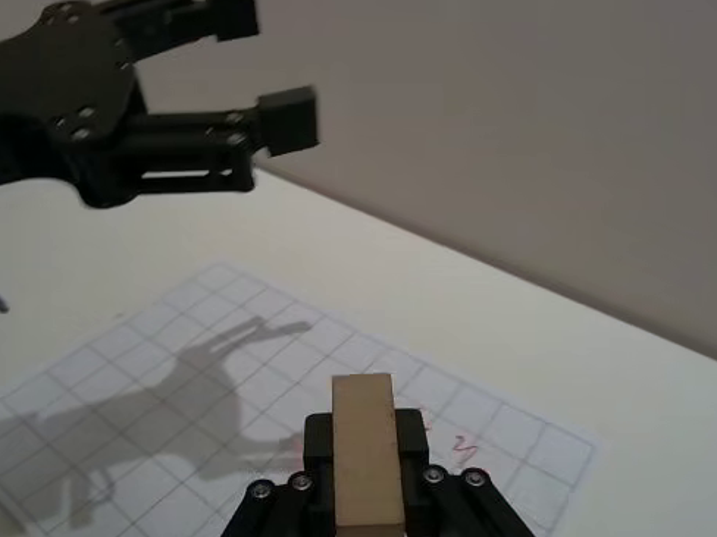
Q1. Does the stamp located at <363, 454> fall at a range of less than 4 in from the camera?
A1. no

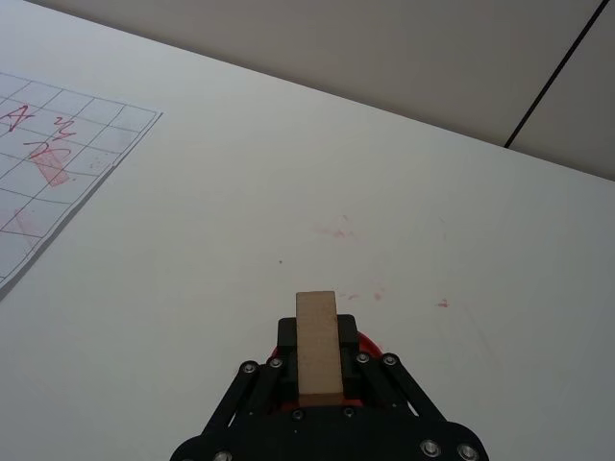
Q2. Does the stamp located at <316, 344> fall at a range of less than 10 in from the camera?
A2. yes

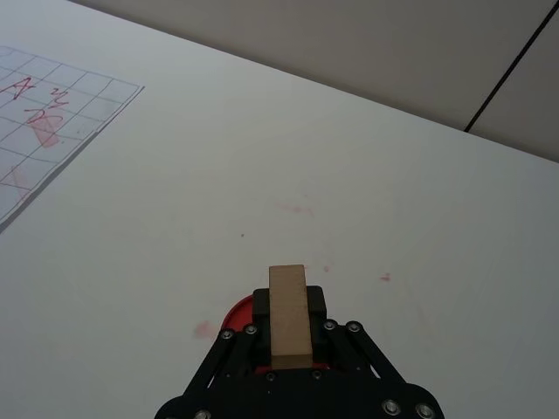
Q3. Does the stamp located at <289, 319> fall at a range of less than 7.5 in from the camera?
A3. yes

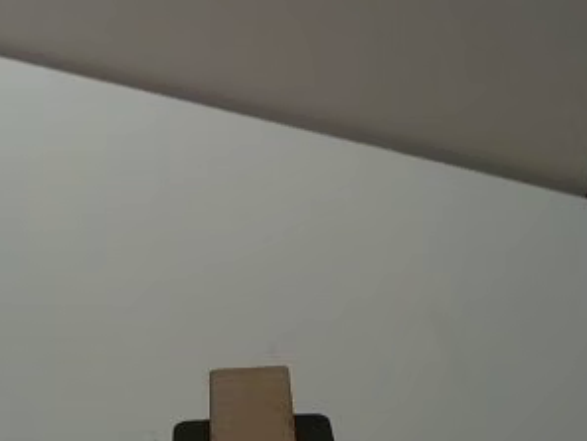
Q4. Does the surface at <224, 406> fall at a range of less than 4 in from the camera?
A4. no

